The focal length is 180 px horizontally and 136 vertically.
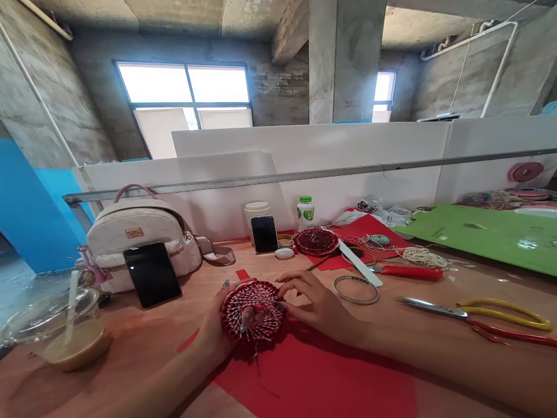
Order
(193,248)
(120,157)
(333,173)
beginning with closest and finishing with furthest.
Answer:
(193,248)
(333,173)
(120,157)

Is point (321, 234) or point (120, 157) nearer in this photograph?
point (321, 234)

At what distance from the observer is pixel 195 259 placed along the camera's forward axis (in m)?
0.49

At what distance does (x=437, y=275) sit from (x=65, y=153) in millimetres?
2923

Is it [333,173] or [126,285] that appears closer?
[126,285]

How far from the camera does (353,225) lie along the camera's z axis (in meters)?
0.69

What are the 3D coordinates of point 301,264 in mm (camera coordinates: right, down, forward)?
(61, 201, 511)

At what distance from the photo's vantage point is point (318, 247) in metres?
0.55

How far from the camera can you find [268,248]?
22.76 inches

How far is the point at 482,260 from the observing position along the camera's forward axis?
0.53 m

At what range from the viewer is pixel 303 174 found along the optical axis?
0.60 m

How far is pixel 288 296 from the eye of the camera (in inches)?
15.40

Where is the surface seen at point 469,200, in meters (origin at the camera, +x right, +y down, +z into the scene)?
(0.986, -0.059, 1.066)

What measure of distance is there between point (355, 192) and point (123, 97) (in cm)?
367.6

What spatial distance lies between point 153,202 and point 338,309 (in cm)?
49.9

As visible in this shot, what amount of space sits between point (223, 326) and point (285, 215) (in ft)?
1.70

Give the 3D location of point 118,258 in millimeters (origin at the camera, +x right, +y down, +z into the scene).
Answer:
(-337, 139, 354)

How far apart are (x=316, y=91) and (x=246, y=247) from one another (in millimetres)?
2531

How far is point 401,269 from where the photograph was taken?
1.563 feet

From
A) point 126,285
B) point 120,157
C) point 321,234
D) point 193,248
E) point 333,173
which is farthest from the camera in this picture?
point 120,157

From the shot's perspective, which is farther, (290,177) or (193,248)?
(290,177)

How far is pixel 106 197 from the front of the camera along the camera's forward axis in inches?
19.17

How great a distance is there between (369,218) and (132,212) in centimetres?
71.5
